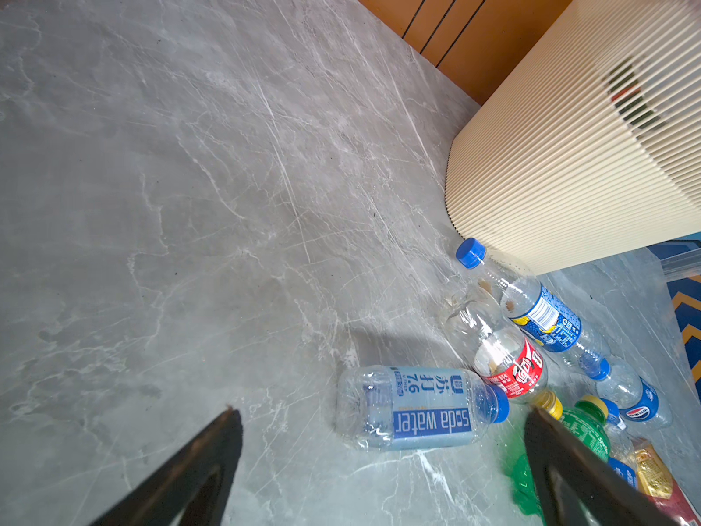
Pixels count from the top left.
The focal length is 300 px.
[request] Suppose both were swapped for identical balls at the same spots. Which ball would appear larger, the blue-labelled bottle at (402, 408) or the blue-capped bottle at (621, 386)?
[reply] the blue-labelled bottle
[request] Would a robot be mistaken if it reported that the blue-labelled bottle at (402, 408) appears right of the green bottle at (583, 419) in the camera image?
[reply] yes
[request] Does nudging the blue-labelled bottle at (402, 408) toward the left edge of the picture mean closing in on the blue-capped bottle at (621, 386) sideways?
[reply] no
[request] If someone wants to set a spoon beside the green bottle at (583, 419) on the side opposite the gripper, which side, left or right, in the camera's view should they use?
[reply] right
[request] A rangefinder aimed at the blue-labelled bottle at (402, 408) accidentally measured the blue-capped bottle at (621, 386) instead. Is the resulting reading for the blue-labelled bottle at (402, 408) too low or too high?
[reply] too high
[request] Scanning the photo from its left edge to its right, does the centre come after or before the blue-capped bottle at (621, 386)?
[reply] before
